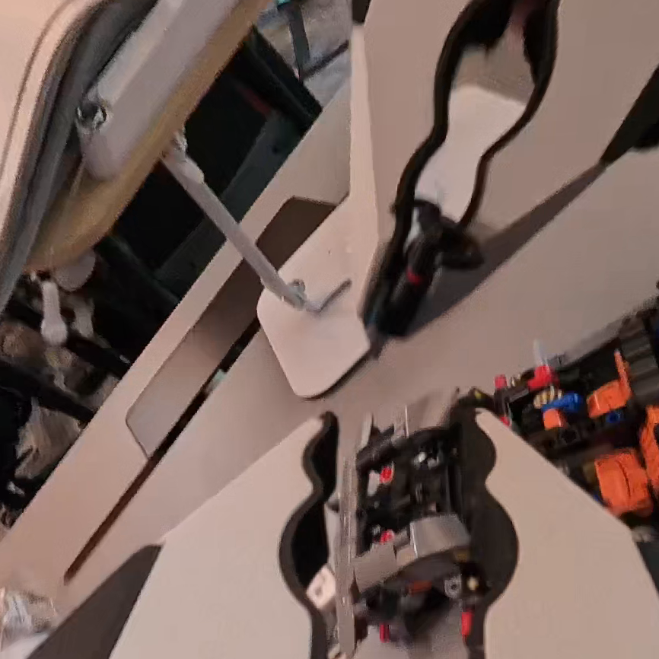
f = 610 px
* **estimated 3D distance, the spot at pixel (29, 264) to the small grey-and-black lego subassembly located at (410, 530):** 20.4 centimetres
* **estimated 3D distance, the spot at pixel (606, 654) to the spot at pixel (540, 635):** 0.8 centimetres
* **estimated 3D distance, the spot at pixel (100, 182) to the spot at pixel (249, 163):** 102.6 centimetres
